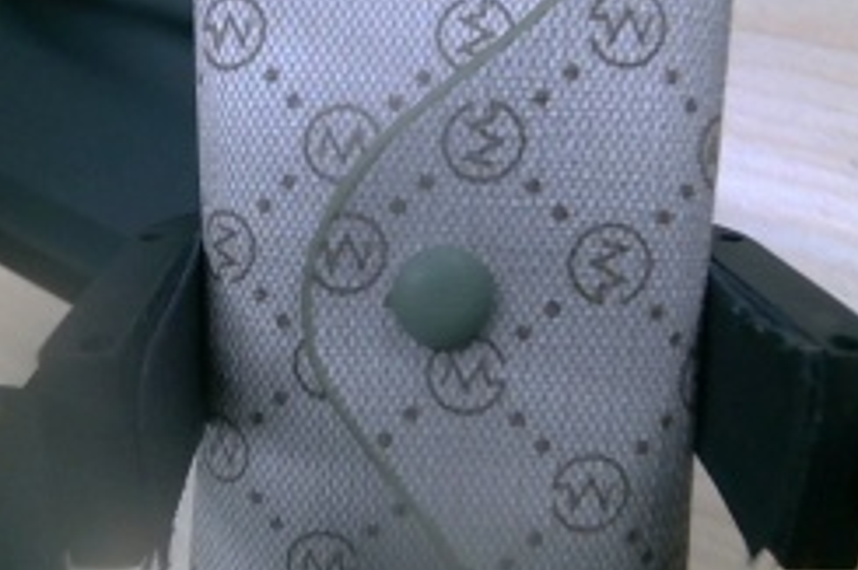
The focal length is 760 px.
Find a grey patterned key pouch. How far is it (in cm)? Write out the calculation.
Location: (464, 75)
Opposite edges: (206, 251), (707, 253)
Apparent size = √((707 - 206)² + (253 - 251)²) = 501 px
True size ≈ 5.3 cm
Depth = focal length × true size / apparent size = 760 × 5.3 / 501 = 8.0 cm
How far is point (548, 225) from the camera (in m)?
0.076
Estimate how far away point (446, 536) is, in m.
0.081
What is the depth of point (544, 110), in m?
0.075
